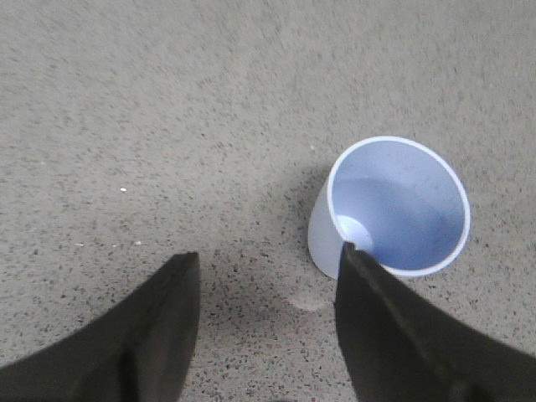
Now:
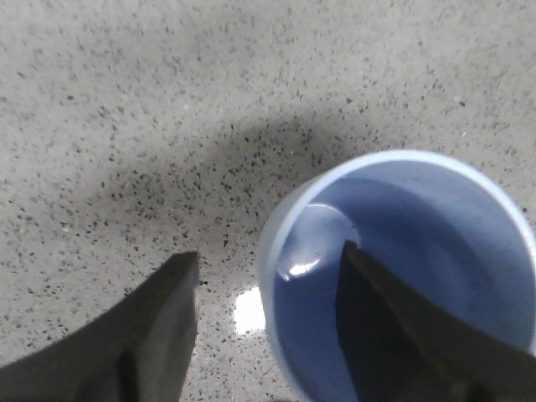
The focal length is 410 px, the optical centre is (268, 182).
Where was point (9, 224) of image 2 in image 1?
[154, 199]
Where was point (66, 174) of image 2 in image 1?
[192, 176]
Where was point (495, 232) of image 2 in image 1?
[444, 189]
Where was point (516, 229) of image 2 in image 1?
[453, 182]
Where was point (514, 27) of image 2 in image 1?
[475, 133]
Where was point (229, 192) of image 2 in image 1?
[289, 202]
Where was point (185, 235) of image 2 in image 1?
[258, 224]
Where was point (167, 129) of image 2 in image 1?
[255, 160]
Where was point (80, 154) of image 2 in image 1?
[203, 166]
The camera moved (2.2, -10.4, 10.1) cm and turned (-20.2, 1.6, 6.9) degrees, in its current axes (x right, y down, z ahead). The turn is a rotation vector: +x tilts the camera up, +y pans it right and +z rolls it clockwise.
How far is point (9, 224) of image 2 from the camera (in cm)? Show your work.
Same point in image 1: (154, 199)
Lens distortion: small
With the camera's turn undone = (154, 199) rotated by (20.2, -1.6, -6.9) degrees = (130, 66)
Parallax in y = 66 - 224 = -158 px
Pixels from centre = 66 - 182 = -116 px
Depth = (focal length * move down - pixels from centre * move ahead) / parallax = (410 * (-10.4) - (-116) * 10.1) / (-158) = (-4264 - (-1171.6)) / (-158) = -3092.4 / (-158) = 19.6 cm
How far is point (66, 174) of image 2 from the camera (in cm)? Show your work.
Same point in image 1: (192, 176)
Lens distortion: small
With the camera's turn undone = (192, 176) rotated by (20.2, -1.6, -6.9) degrees = (165, 35)
Parallax in y = 35 - 174 = -139 px
Pixels from centre = 35 - 182 = -147 px
Depth = (focal length * move down - pixels from centre * move ahead) / parallax = (410 * (-10.4) - (-147) * 10.1) / (-139) = (-4264 - (-1484.7)) / (-139) = -2779.3 / (-139) = 20.0 cm
